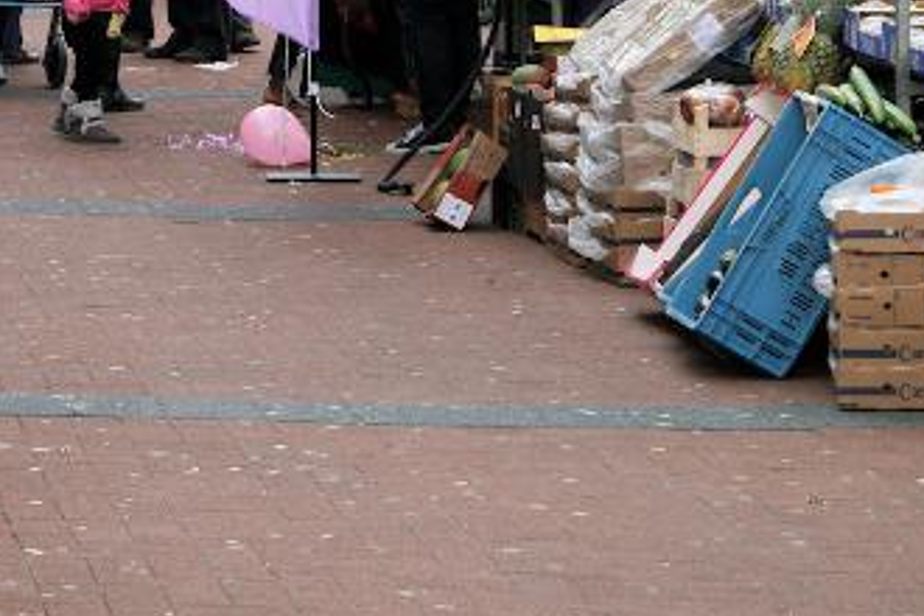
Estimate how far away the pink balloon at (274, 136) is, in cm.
1298.4
